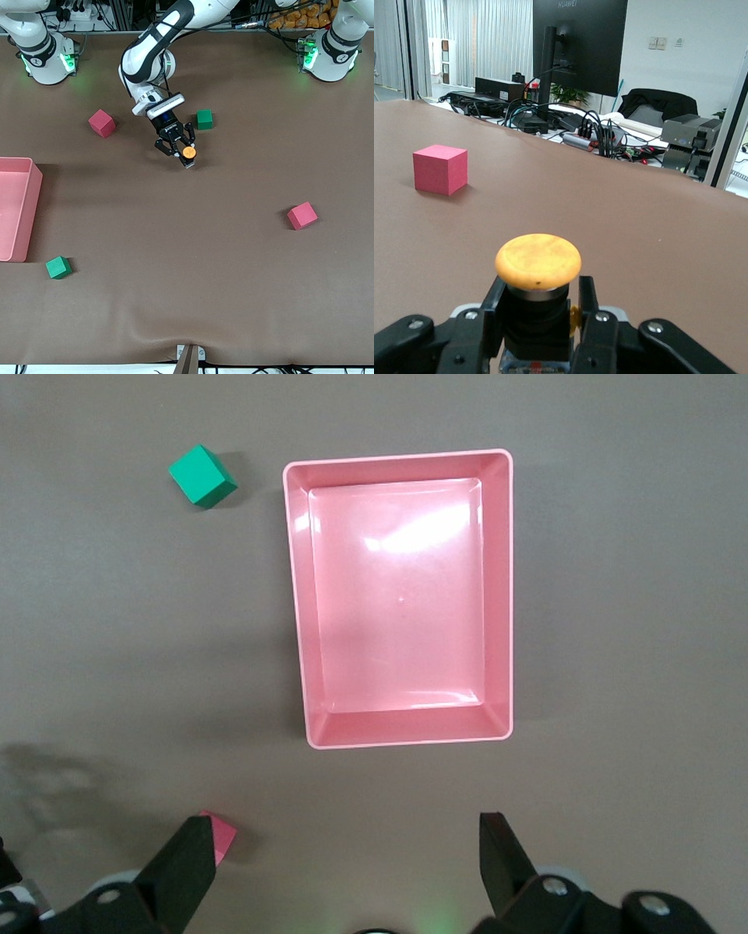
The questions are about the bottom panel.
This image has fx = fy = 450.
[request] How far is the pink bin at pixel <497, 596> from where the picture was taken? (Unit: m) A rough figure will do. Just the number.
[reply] 0.54
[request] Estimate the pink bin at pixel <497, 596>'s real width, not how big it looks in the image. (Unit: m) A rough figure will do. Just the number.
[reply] 0.25
